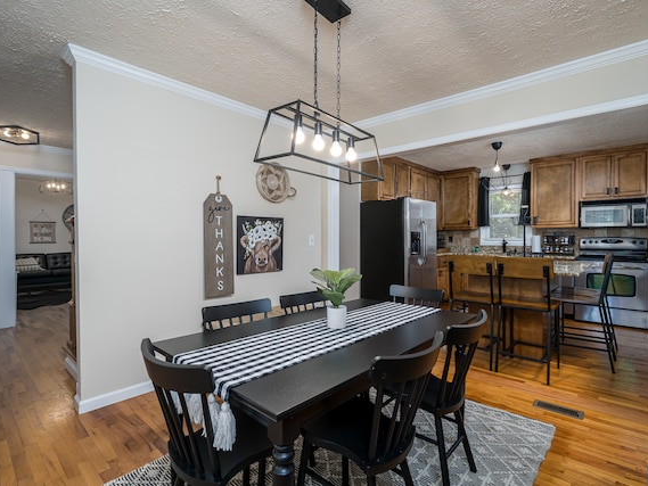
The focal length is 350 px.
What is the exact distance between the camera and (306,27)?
7.00 ft

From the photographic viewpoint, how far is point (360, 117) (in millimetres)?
3712

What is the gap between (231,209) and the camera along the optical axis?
10.8 feet

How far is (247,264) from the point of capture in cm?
343

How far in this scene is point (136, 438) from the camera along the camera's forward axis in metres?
2.16

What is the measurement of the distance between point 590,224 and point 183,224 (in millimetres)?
5454

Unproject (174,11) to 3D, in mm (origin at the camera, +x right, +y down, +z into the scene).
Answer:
(-856, -1326, 1977)

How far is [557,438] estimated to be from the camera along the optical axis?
2150mm

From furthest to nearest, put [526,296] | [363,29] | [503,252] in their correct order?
[503,252] → [526,296] → [363,29]

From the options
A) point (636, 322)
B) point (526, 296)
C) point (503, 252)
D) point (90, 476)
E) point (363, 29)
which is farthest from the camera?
point (503, 252)

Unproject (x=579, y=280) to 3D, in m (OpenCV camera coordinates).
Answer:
(3.58, 0.53, 4.86)

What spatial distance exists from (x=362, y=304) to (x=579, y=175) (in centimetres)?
442

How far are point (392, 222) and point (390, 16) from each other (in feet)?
8.67

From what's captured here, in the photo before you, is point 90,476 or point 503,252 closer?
point 90,476

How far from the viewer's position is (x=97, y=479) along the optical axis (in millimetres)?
1784

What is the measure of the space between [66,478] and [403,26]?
316cm

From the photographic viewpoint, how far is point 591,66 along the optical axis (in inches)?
99.5

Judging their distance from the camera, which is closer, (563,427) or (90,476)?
(90,476)

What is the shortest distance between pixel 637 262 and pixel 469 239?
8.12 feet

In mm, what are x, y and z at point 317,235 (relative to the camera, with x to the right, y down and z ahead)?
(-83, -94, 4164)

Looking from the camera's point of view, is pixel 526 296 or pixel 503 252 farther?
pixel 503 252

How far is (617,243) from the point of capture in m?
4.91

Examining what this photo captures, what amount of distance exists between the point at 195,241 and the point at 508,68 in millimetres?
2914
